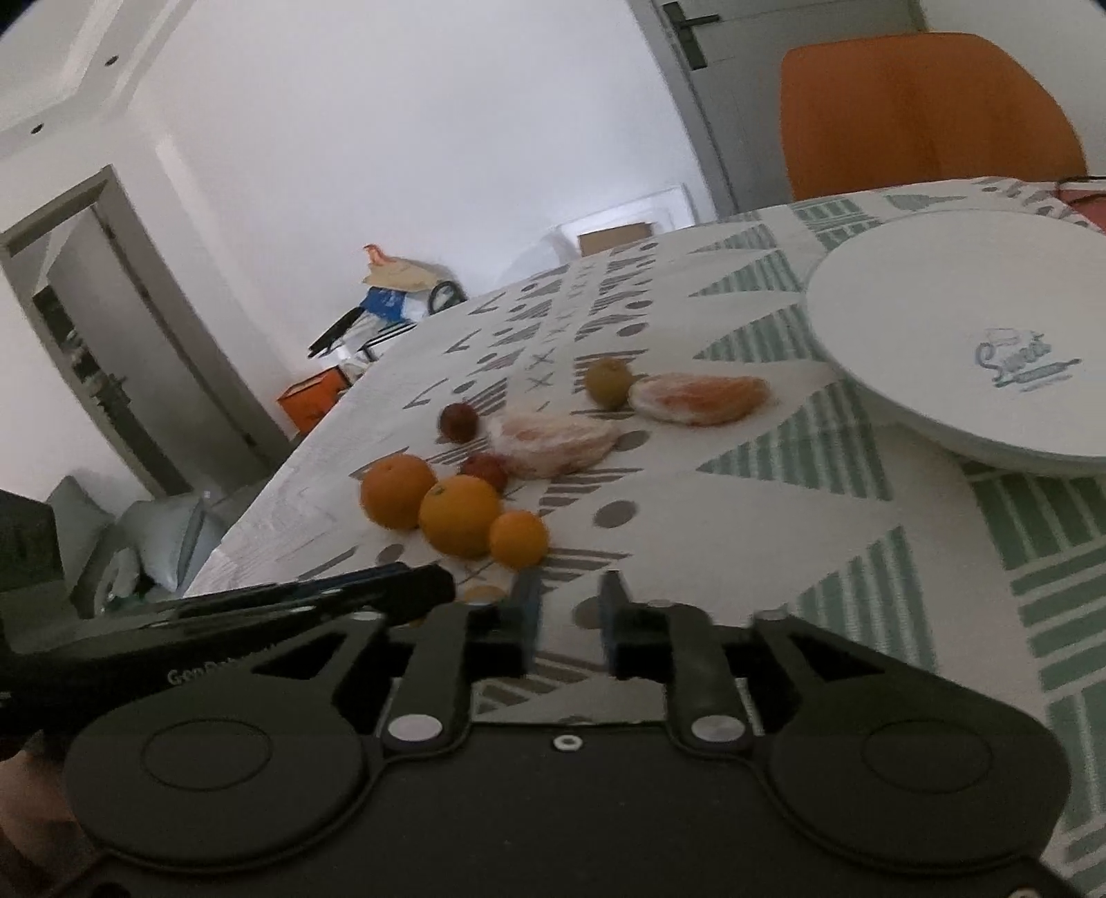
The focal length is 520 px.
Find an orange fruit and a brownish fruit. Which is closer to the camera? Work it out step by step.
Orange fruit: at (458, 512), depth ≈ 21.2 cm
Brownish fruit: at (608, 378), depth ≈ 25.9 cm
Compare the depths: 21.2 < 25.9
Answer: orange fruit
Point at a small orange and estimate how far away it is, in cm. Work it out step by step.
Pixel: (520, 537)
Endpoints: (490, 540), (548, 540)
Size in the image = 548 - 490 = 58 px
Actual size ≈ 2.3 cm
Depth = focal length * actual size / size in the image = 520 * 2.3 / 58 = 20.6 cm
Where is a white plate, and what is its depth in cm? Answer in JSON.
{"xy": [973, 319], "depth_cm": 18.5}
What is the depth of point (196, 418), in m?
2.368
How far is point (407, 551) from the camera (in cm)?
25.0
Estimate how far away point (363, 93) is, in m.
1.392
